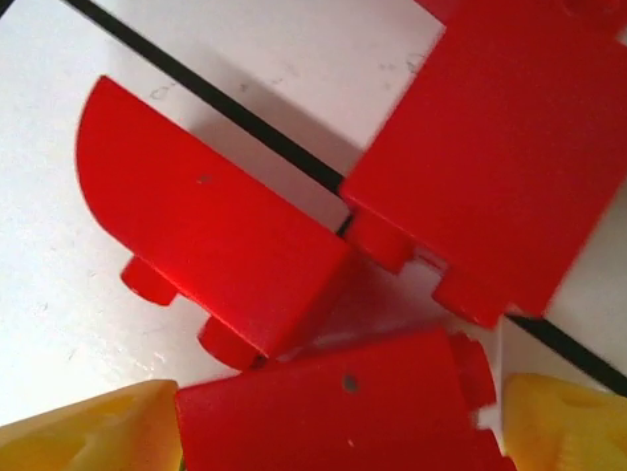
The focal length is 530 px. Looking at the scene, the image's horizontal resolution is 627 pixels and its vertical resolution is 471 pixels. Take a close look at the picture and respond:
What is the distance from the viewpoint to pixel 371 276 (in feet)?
0.33

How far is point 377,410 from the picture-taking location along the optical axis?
69 mm

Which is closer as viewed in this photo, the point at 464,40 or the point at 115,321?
the point at 464,40

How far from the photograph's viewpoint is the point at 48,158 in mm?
116

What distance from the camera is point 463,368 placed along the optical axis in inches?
2.79

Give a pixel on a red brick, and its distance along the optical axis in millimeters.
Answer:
[336, 451], 69 millimeters

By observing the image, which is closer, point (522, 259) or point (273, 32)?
point (522, 259)

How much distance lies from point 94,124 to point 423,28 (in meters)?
0.07

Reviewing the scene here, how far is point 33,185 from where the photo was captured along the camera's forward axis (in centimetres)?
11.6

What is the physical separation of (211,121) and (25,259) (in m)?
0.05

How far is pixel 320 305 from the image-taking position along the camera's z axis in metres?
0.08

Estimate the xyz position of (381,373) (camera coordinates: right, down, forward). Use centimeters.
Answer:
(0.9, 1.8, 6.9)

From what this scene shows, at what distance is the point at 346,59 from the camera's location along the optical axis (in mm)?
107

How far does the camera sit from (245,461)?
0.231 feet

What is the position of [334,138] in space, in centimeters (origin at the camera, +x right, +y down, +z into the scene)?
(0.4, -2.0, 10.6)

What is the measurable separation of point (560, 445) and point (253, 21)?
9.7 centimetres

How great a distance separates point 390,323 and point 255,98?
0.05 m
